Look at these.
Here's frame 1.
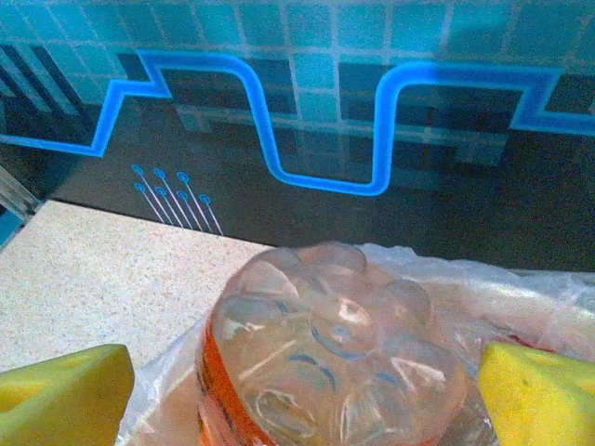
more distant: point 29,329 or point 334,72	point 29,329
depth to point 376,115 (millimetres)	303
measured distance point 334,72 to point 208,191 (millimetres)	254
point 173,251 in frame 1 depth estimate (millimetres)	557
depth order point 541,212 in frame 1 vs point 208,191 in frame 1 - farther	point 208,191 in frame 1
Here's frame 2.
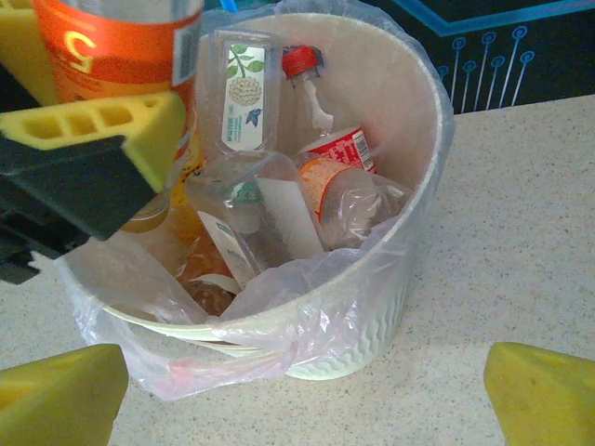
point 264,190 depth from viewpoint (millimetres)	226
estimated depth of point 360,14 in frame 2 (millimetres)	264
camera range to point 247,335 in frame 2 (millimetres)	175
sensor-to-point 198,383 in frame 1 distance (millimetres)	140
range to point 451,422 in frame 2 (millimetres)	374
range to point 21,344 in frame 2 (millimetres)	560
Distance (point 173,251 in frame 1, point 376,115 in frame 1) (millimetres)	385
